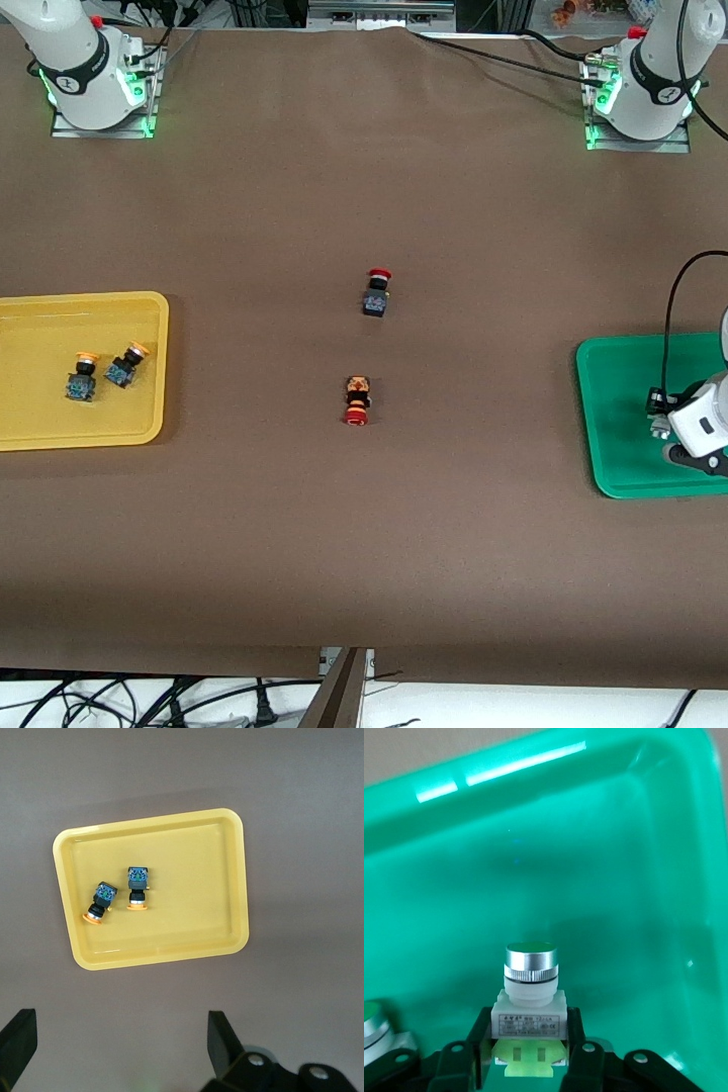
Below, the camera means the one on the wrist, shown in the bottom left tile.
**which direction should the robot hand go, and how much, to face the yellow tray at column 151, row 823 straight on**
25mm right / 171mm up

